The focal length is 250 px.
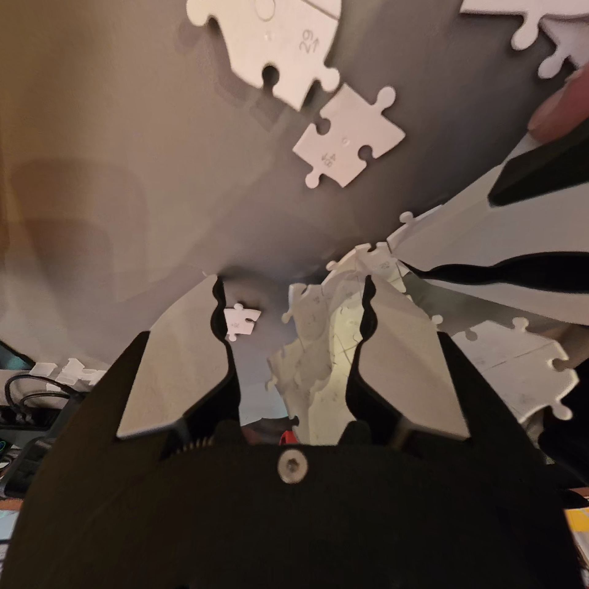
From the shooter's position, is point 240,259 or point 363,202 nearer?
point 363,202

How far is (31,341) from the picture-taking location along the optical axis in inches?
8.10

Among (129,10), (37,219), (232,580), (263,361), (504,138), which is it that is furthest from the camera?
(263,361)

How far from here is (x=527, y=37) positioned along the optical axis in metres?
0.072

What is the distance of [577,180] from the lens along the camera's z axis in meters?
0.047

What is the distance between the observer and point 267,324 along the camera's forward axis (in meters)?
0.175

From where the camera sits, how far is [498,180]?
6.1 centimetres

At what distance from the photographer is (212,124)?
3.58 inches

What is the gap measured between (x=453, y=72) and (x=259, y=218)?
0.086 metres

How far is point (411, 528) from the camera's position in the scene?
0.041 metres

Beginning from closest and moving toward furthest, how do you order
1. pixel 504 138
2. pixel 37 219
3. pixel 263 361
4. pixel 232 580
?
pixel 232 580, pixel 504 138, pixel 37 219, pixel 263 361

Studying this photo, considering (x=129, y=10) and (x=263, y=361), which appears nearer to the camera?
(x=129, y=10)

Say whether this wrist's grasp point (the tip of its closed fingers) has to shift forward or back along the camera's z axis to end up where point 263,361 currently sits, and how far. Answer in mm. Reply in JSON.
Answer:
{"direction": "forward", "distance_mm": 69}

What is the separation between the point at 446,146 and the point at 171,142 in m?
0.106

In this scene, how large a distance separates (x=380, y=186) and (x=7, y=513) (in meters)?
2.154

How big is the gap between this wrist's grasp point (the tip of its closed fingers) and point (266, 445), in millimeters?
100

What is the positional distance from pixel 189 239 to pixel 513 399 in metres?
0.175

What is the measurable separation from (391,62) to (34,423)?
45.8 centimetres

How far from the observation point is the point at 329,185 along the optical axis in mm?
107

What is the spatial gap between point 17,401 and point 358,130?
441 mm

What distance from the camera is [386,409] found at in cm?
6.3

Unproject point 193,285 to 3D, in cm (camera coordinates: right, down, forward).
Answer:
(-6.0, -0.5, 14.8)

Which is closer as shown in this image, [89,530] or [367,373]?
[89,530]

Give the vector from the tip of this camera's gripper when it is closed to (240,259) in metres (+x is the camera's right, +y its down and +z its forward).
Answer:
(-0.030, -0.009, -0.009)

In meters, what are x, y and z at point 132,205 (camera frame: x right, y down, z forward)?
(-0.074, -0.040, 0.113)

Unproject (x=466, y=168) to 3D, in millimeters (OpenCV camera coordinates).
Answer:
(71, -52, 102)

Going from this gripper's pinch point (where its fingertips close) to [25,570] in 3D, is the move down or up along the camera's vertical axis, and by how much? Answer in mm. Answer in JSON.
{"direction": "down", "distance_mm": 55}
